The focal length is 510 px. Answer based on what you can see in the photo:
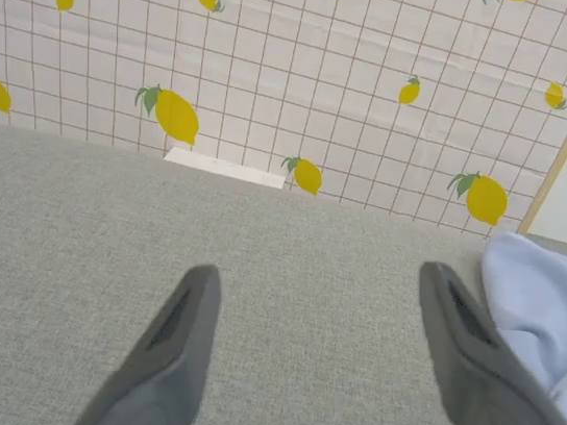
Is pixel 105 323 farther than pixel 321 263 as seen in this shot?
No

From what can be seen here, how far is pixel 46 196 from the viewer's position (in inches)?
14.09

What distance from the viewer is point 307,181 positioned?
38.33 inches

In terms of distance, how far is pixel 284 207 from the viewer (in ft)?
1.39

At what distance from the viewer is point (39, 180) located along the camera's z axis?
37.5 cm

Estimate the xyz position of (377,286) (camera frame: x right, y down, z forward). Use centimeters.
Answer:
(6.3, 5.0, 33.7)

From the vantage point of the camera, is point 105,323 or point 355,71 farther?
point 355,71

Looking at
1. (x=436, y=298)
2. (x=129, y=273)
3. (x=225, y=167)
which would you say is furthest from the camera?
(x=225, y=167)

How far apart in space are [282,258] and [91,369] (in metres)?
0.15

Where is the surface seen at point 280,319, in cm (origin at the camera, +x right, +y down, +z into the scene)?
(-0.1, 6.1, 28.9)

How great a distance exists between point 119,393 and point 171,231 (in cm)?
27.1

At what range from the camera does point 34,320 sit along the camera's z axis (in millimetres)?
255

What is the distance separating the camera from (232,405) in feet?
0.77

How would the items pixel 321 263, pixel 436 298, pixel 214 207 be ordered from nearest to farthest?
pixel 436 298
pixel 321 263
pixel 214 207

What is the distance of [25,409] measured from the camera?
0.21 m

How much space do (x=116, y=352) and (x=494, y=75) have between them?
31.34 inches

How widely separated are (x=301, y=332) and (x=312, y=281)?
51mm

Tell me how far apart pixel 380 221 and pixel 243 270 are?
16.3 centimetres

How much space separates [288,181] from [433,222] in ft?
0.95

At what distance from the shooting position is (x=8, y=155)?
0.41 metres

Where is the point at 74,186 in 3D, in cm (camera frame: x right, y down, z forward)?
(-15.2, -1.9, 37.6)

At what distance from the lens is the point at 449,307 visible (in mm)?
88
